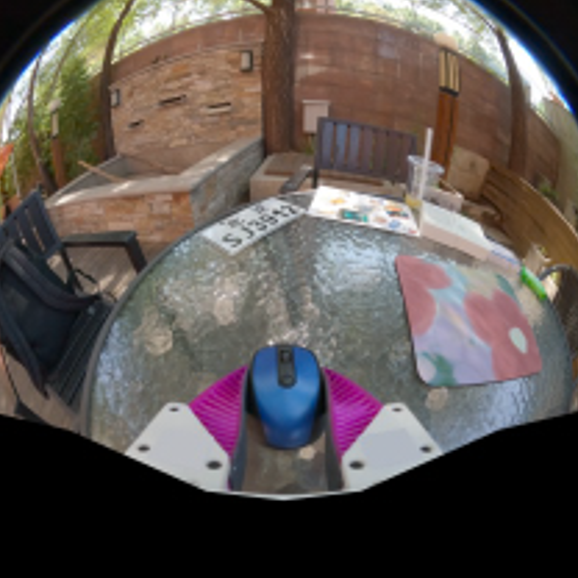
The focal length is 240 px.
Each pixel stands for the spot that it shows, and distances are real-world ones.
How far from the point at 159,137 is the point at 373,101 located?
2998 mm

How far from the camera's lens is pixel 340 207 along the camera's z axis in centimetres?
43.8

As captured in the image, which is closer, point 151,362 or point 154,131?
point 151,362

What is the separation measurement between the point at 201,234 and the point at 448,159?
224.7 cm

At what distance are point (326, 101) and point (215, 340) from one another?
120.26 inches

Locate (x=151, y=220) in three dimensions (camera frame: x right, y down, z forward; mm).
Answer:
(-984, -481, 1492)

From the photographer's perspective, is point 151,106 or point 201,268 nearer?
point 201,268

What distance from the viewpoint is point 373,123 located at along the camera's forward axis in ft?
8.09

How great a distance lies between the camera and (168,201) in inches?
54.19

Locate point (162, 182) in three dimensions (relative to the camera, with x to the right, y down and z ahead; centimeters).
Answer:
(-85.4, -71.8, 136.7)

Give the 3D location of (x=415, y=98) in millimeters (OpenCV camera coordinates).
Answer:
(1680, -2452, 2054)

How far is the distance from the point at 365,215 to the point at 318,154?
74.0cm

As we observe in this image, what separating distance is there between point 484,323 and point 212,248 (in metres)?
0.40

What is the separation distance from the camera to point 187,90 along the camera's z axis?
212.7 centimetres

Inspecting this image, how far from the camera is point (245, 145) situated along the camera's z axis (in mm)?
2117

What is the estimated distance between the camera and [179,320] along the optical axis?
0.784 ft

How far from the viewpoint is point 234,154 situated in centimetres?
185.8

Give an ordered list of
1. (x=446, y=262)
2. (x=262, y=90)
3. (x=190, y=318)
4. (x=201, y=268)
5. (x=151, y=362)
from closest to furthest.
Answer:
(x=151, y=362) < (x=190, y=318) < (x=201, y=268) < (x=446, y=262) < (x=262, y=90)

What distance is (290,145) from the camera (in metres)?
2.76

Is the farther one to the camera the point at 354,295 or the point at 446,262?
the point at 446,262

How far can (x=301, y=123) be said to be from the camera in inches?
102.12

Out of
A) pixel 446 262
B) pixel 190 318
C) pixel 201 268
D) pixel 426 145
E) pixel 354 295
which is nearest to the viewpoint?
pixel 190 318

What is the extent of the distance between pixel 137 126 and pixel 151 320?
13.025 ft
